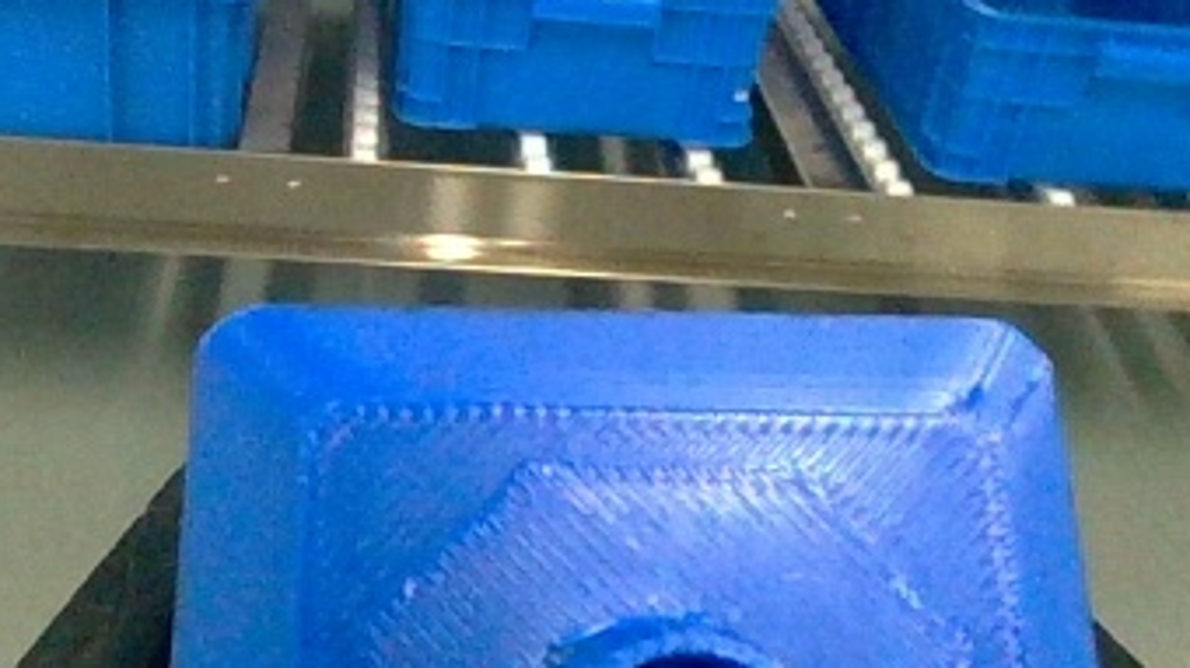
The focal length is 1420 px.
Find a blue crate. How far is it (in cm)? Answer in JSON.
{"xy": [519, 561], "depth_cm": 6.4}
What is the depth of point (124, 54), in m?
1.099
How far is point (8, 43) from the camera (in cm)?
109.1
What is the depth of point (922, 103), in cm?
128.0
